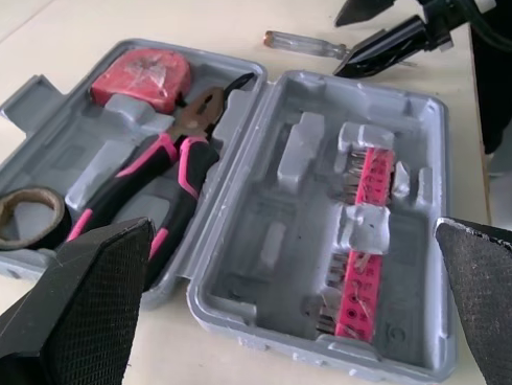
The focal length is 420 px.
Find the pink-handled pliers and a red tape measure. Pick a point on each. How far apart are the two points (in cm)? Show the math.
Pink-handled pliers: pixel (147, 173), depth ≈ 24.3 cm
Red tape measure: pixel (140, 74), depth ≈ 28.8 cm
Difference across the image ≈ 7.4 cm
Depth difference = 28.8 - 24.3 = 4.5 cm
Straight-line distance = √(difference across the image² + depth difference²) = √(7.4² + 4.5²) = 8.7 cm
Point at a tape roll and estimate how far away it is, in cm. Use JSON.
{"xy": [22, 216], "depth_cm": 22.5}
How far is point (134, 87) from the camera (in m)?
0.28
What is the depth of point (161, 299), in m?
0.20
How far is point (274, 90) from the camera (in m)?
0.28
